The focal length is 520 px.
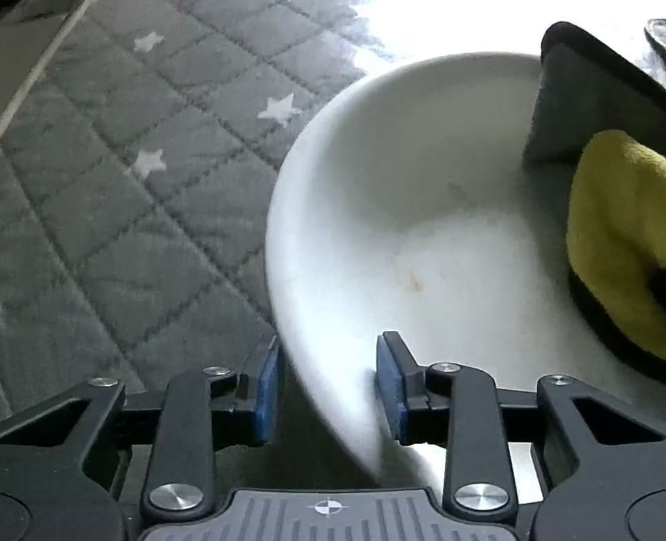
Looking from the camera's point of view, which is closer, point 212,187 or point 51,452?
point 51,452

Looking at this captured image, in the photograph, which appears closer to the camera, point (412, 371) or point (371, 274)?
point (412, 371)

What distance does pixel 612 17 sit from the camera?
1.099 feet

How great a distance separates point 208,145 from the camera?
0.253 m

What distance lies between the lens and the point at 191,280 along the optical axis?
0.210 meters

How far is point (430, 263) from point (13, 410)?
0.570 feet

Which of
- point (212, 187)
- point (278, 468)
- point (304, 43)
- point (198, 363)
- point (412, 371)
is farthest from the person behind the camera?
point (304, 43)

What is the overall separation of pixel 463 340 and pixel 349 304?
4.3 centimetres

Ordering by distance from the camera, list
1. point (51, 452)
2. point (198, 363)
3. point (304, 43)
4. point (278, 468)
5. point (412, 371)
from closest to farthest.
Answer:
point (51, 452) → point (412, 371) → point (278, 468) → point (198, 363) → point (304, 43)

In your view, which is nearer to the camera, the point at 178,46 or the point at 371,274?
the point at 371,274

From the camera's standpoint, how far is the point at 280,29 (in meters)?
0.313

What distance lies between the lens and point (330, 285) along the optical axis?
15.4cm

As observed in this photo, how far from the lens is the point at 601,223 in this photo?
0.166 meters

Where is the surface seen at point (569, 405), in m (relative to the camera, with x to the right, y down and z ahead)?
(0.039, 0.023, 0.078)

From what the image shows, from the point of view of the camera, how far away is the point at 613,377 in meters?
0.159

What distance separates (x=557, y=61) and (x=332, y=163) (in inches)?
3.56

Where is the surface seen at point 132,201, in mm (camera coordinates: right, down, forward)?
(-96, -32, 234)

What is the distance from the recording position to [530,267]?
186 millimetres

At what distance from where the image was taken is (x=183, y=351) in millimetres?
192

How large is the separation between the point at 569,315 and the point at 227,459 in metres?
0.132

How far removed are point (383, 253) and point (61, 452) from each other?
129 mm

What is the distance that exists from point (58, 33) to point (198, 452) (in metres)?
0.382

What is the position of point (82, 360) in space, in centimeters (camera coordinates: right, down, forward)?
(-10.0, 3.8, 18.9)
